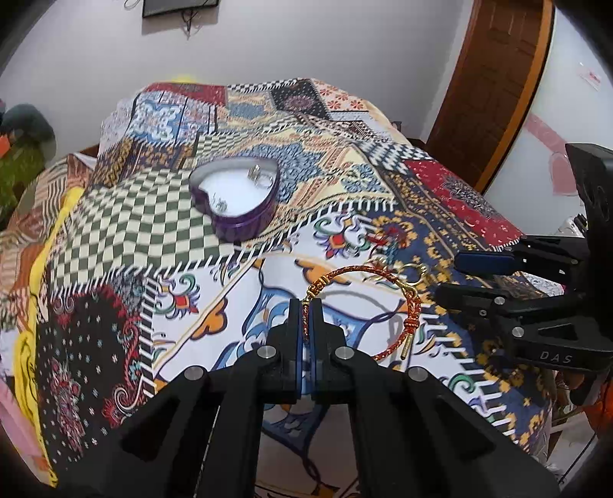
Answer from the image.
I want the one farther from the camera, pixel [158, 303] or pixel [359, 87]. Pixel [359, 87]
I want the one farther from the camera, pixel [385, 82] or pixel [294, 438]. Pixel [385, 82]
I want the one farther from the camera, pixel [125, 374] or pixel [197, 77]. Pixel [197, 77]
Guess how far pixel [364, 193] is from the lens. Roughly 226 mm
